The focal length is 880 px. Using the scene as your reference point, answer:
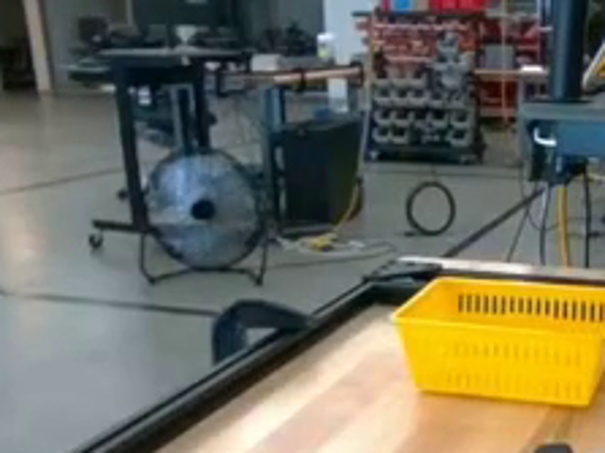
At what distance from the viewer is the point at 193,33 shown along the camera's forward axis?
3.663 meters

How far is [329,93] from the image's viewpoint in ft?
13.855

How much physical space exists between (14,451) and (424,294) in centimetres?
184.5

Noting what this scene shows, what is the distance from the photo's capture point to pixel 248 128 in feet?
13.111

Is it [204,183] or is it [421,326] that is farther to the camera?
[204,183]

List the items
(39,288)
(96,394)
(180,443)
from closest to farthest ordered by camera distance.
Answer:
(180,443) < (96,394) < (39,288)

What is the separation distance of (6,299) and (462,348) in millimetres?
2919

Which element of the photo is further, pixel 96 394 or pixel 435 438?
pixel 96 394

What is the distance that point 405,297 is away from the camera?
0.895 m

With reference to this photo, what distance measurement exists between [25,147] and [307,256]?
2653mm

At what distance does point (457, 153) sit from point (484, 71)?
39.0 cm

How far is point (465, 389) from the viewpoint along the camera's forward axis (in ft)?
2.210

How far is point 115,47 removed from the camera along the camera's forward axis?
11.562 ft

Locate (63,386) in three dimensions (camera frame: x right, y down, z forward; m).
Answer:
(-0.644, 0.453, 2.619)

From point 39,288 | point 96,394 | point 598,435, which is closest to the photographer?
point 598,435

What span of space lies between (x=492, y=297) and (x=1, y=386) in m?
2.190

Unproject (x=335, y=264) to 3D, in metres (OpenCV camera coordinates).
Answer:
(0.130, 0.141, 3.305)

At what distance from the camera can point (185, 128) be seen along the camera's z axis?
3600mm

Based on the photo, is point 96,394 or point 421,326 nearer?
point 421,326

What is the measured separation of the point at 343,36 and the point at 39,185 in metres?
1.672

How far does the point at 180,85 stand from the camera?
11.630 feet

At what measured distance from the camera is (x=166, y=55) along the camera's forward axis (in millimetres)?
3443

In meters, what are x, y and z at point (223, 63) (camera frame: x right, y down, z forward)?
(-0.272, -0.613, 3.624)
